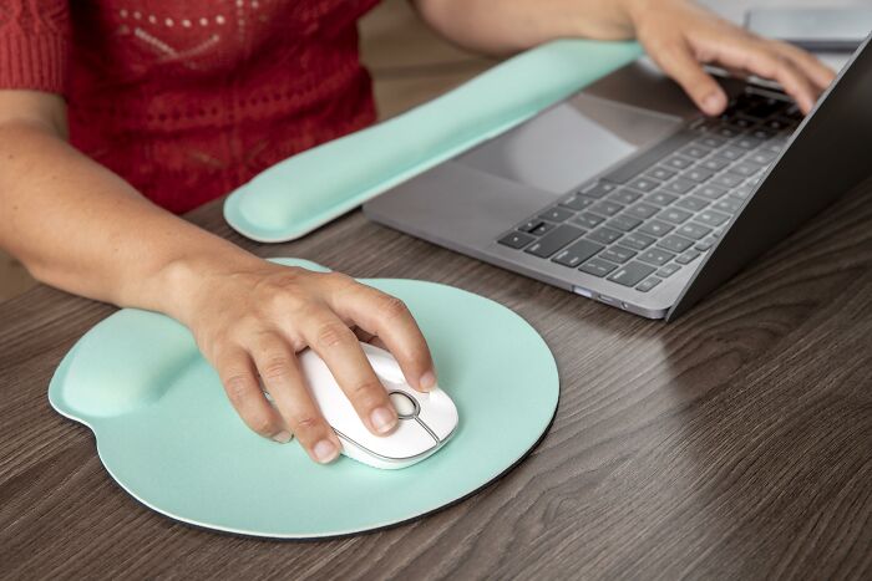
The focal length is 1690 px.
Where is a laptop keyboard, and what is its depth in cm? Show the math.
Pixel: (662, 198)
Opposite edges: (540, 258), (801, 116)
Apparent size = √((801 − 540)² + (258 − 116)²) = 297 px
True size ≈ 16.3 cm
Distance = focal length × true size ÷ apparent size = 1690 × 16.3 ÷ 297 = 92.8 cm
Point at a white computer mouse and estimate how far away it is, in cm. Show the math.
Pixel: (406, 401)
Opposite edges: (303, 372), (445, 442)
Apparent size = √((445 − 303)² + (442 − 372)²) = 158 px
True size ≈ 7.1 cm
Distance = focal length × true size ÷ apparent size = 1690 × 7.1 ÷ 158 = 75.9 cm
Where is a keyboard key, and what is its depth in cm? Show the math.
Pixel: (554, 240)
Opposite edges: (528, 253), (579, 228)
Apparent size = √((579 − 528)² + (253 − 228)²) = 57 px
True size ≈ 3.0 cm
Distance = focal length × true size ÷ apparent size = 1690 × 3.0 ÷ 57 = 88.9 cm
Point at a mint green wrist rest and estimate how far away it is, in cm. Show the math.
Pixel: (280, 480)
Opposite edges: (56, 409), (553, 409)
Apparent size = 553 − 56 = 497 px
True size ≈ 22.8 cm
Distance = focal length × true size ÷ apparent size = 1690 × 22.8 ÷ 497 = 77.5 cm
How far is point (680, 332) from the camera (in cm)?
83.0
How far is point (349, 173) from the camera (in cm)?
97.4
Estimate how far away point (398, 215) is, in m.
0.937
